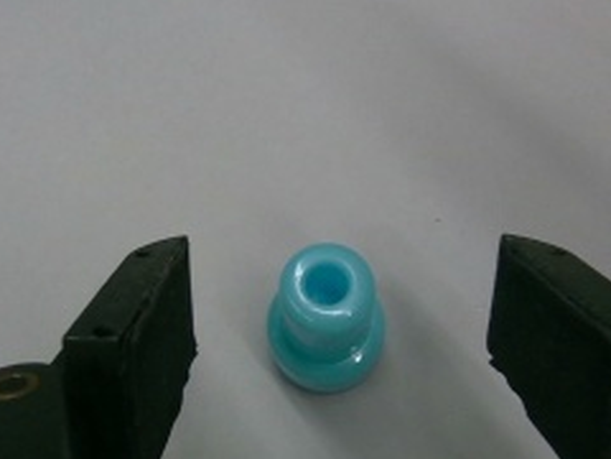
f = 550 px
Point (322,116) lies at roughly 158 mm from the camera.
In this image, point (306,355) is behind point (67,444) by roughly 54 mm.
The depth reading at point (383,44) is 169 mm.
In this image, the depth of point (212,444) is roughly 119 mm.
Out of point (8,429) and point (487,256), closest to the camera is point (8,429).
